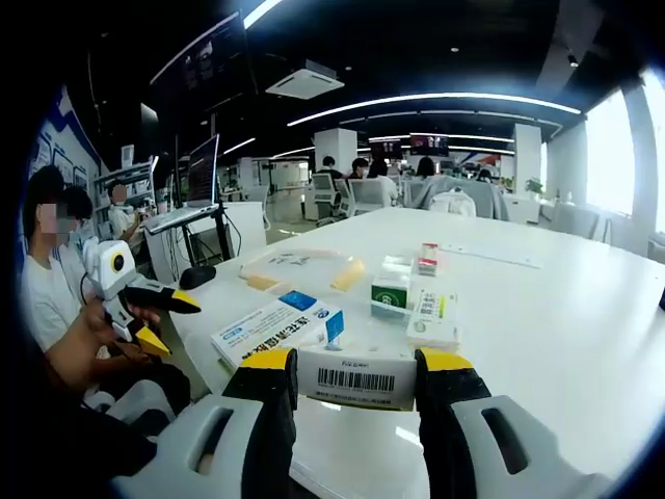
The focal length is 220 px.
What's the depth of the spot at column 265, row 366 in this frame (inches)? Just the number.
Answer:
3.2
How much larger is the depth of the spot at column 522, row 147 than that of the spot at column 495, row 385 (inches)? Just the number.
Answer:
140.4
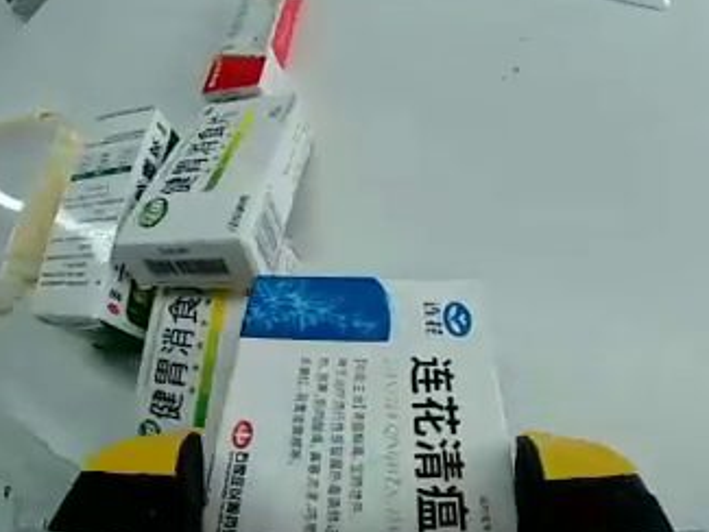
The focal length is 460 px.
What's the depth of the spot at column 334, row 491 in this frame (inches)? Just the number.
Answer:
3.9
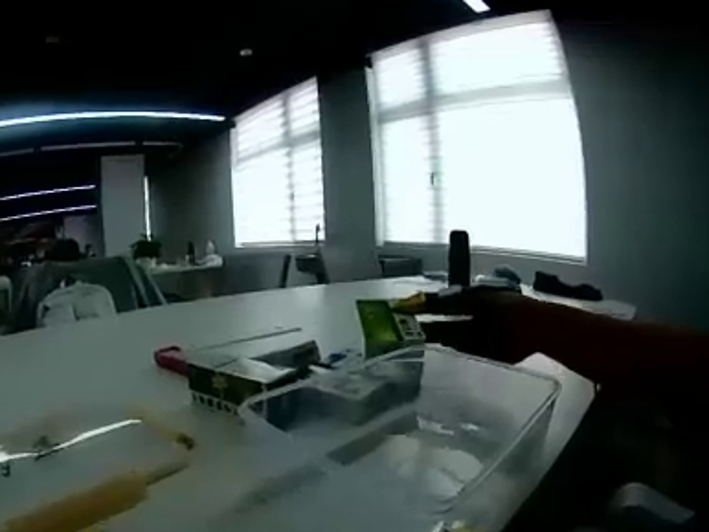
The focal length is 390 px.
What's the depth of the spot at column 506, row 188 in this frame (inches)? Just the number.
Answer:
97.7
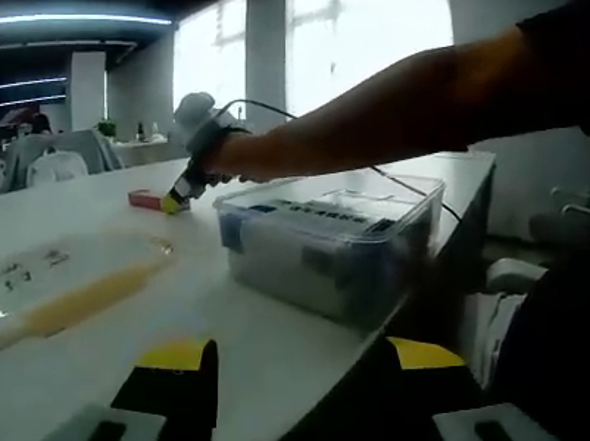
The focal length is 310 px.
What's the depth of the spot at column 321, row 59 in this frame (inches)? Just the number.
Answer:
108.7
